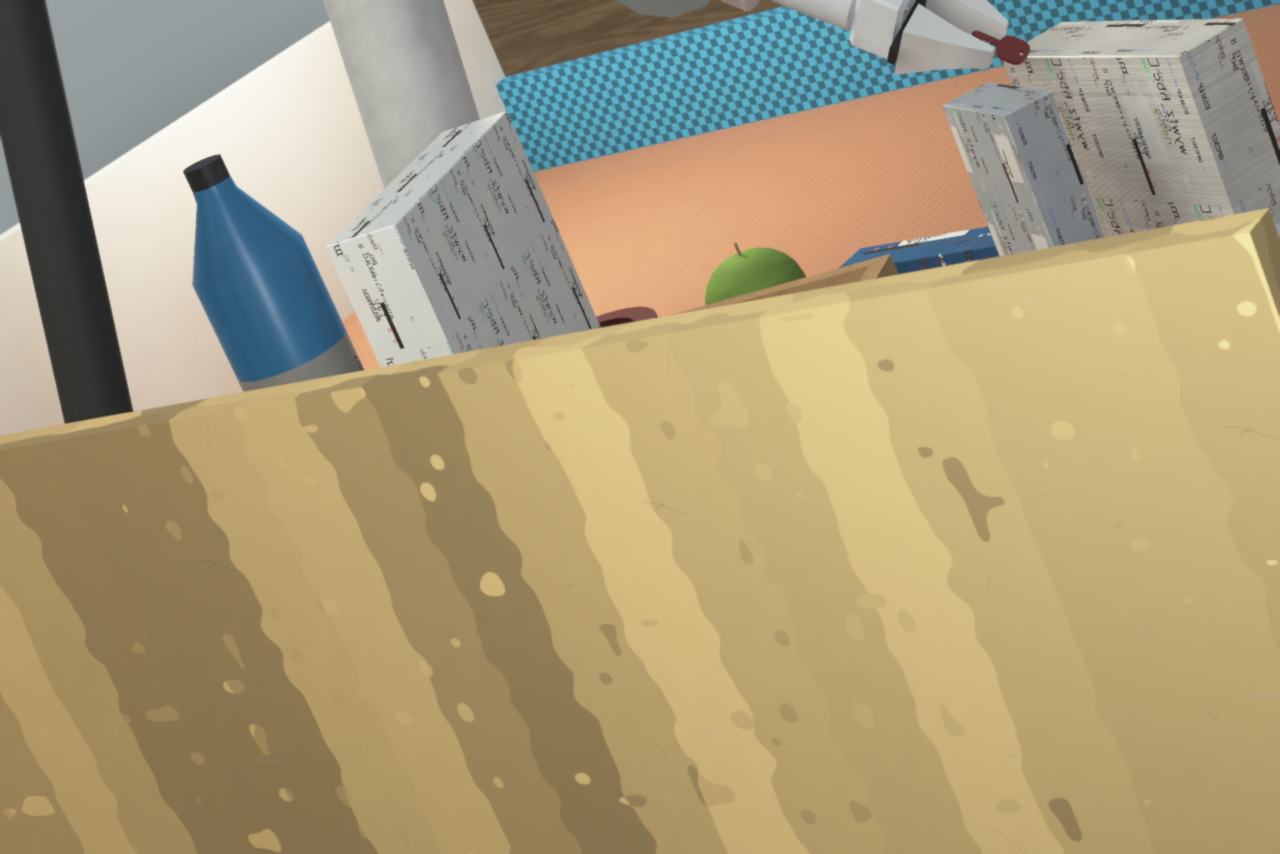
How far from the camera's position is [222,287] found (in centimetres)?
210.8

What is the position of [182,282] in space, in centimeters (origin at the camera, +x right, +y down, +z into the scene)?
(-41.7, -13.2, 267.9)

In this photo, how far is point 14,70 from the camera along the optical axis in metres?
1.92

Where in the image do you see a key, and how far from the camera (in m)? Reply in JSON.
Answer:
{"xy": [1007, 47], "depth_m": 1.987}

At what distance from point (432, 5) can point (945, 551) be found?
98.2 centimetres

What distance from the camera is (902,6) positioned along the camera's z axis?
1970 mm

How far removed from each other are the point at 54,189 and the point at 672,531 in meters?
0.84

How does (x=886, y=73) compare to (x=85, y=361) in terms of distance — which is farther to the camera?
(x=886, y=73)

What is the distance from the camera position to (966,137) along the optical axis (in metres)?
1.95

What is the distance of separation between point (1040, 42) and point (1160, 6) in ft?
1.97

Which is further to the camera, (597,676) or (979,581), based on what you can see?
(597,676)

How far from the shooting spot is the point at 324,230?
2833 mm

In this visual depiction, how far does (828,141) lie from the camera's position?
2.73 meters

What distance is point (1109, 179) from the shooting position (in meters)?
2.03

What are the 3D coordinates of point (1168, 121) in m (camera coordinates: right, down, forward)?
(0.349, -0.202, 1.937)

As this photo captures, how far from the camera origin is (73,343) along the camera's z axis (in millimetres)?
1987

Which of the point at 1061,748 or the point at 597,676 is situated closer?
the point at 1061,748

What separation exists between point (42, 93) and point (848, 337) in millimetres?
942
